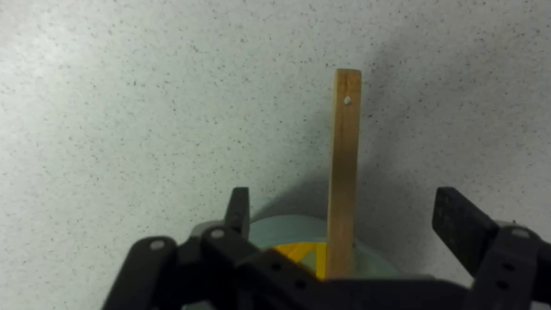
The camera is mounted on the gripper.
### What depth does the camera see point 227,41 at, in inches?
9.3 inches.

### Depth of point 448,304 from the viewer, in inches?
3.4 inches.

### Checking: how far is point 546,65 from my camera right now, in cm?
26.9 centimetres.

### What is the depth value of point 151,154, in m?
0.264 metres.

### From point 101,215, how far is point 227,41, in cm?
17.4 centimetres.

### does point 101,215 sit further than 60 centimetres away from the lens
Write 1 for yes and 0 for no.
0

